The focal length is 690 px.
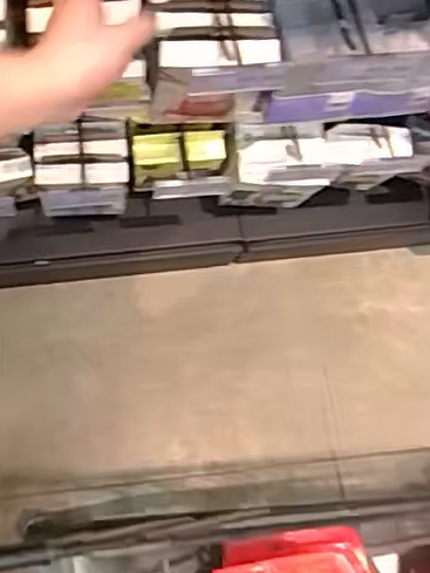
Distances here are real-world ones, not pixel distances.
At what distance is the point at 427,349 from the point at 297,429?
277 millimetres

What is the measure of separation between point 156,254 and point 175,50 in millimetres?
523

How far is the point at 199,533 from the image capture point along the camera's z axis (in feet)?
2.673

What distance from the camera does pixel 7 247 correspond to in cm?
114.5

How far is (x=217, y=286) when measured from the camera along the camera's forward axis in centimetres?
128.7

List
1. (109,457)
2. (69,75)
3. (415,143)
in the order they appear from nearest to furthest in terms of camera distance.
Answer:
(69,75) < (415,143) < (109,457)

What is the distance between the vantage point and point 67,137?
3.083 feet

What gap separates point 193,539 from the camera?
809 millimetres

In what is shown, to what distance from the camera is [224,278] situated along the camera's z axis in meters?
1.294

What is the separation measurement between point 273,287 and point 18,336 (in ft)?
1.544

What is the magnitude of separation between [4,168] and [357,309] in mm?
703

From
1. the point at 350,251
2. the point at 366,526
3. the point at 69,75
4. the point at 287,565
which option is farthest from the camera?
the point at 350,251

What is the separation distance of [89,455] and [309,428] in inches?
14.73

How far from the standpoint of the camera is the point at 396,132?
0.999 metres

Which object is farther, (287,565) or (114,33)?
(287,565)

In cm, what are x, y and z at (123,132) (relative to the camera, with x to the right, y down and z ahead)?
(-12.8, -21.6, 95.1)

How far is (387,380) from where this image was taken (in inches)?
51.56

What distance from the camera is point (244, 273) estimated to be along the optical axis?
130.4 centimetres

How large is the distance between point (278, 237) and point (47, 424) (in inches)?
20.10

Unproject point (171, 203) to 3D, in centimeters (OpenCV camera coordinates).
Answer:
(-7.4, -14.3, 117.6)

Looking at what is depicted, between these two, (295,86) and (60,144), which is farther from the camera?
(60,144)

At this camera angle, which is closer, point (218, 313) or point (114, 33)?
point (114, 33)

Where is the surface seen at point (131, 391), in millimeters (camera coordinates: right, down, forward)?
(-147, 174, 1246)
